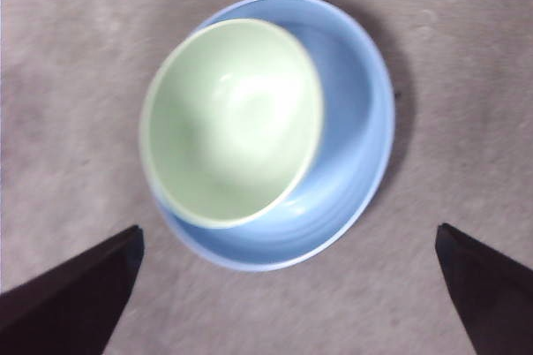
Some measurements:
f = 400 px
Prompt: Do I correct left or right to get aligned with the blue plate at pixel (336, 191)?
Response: right

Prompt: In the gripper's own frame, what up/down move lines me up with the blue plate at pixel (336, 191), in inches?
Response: down: 2.5 in

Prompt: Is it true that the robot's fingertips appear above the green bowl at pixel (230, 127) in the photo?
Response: no

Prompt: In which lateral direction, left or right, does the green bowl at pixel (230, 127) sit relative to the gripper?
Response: left

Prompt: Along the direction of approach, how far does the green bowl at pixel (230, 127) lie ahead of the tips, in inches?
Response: about 7.9 in

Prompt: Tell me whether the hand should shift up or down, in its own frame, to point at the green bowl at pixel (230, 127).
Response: down

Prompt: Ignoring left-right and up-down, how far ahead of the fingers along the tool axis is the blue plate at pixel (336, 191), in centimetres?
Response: about 14.6 cm

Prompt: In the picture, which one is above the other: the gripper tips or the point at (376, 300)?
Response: the gripper tips

